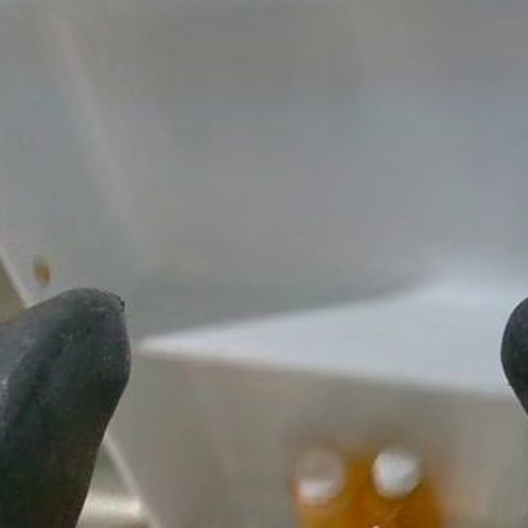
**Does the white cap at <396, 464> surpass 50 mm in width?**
nope

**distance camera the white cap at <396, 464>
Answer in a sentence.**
The distance between the lens and the white cap at <396, 464> is 465 mm.

